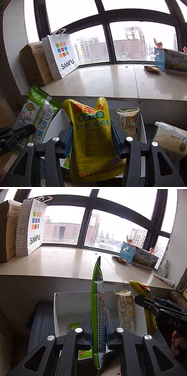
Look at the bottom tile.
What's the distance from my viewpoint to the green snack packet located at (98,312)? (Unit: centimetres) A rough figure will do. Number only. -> 8
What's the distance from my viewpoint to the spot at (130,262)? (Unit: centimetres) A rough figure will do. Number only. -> 69
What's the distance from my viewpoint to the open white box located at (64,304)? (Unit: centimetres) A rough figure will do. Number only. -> 30
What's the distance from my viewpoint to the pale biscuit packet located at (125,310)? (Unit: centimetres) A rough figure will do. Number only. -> 31
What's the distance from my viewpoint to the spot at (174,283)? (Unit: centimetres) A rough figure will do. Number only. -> 55
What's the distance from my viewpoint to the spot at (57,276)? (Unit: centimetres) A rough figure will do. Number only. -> 33
